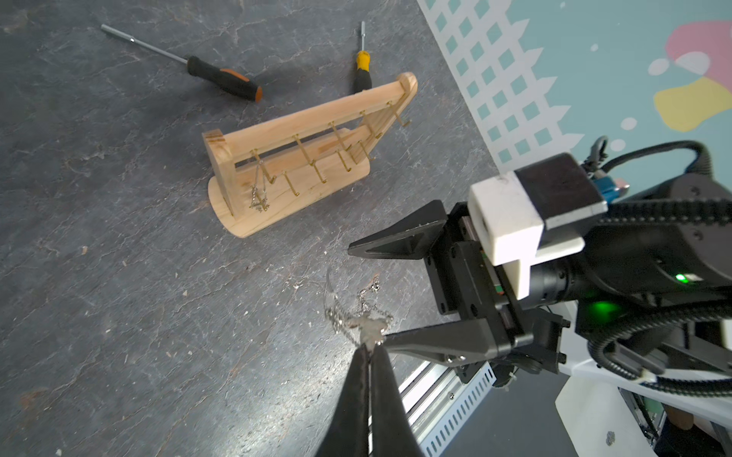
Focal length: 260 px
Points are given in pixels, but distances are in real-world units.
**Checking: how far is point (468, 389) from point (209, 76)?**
Roughly 25.0 in in a straight line.

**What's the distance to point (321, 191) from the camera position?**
About 16.2 in from the camera.

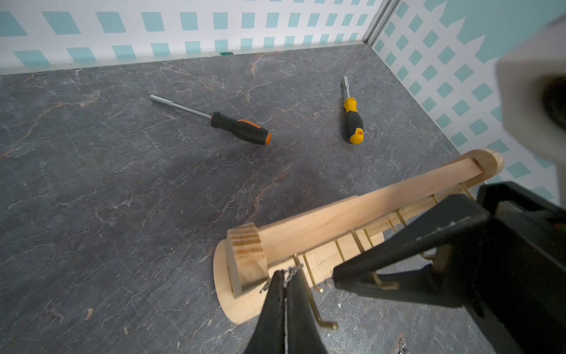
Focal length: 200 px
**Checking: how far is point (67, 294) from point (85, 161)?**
Roughly 5.7 in in a straight line.

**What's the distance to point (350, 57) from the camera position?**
About 21.7 in from the camera.

